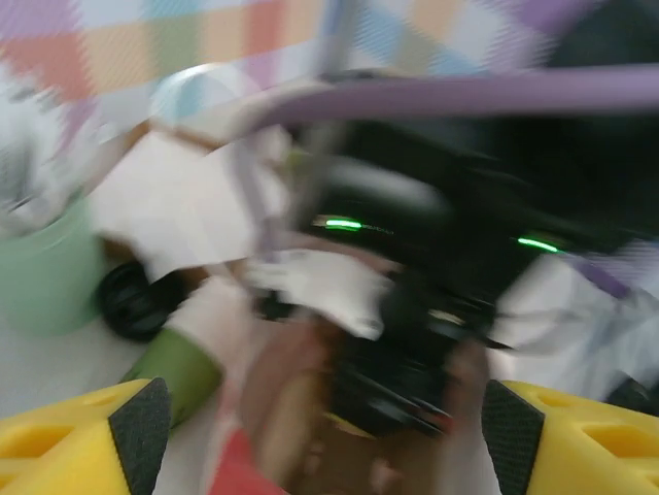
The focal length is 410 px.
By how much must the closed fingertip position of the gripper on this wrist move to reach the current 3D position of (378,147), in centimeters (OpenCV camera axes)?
(1.8, -7.0, 4.7)

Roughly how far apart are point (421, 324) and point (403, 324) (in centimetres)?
1.1

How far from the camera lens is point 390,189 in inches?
5.88

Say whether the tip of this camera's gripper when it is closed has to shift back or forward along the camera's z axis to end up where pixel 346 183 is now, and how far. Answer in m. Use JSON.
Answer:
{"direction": "forward", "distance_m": 0.052}

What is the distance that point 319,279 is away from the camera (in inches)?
9.44

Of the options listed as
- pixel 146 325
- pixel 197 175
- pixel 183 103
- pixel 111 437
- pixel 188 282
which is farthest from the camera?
pixel 183 103

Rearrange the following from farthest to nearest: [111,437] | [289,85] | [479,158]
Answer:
1. [289,85]
2. [479,158]
3. [111,437]

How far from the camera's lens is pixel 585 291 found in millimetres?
662

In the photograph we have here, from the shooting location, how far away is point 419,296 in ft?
0.668

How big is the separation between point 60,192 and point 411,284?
0.264 meters

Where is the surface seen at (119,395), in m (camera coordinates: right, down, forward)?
(-0.041, 0.030, 0.081)

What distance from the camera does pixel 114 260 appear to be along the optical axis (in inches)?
18.86

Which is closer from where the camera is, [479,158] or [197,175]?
[479,158]

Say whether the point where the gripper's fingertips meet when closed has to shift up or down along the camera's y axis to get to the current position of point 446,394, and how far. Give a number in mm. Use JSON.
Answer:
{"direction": "down", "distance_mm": 44}

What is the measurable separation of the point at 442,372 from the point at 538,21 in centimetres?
64.3

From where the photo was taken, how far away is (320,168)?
0.149 metres

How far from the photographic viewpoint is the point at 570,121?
0.431ft

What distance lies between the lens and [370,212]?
0.500 ft

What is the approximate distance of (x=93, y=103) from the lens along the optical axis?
550 mm

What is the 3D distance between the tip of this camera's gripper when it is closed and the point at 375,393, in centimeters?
12.7

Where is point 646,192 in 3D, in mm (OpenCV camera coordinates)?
(98, -17, 121)

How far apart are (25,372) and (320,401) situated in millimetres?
313

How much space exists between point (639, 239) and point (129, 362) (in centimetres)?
43.6

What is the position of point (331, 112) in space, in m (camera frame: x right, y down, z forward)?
(0.002, -0.034, 0.100)

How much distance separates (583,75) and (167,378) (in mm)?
358

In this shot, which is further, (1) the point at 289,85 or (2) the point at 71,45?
(1) the point at 289,85

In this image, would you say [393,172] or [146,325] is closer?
[393,172]
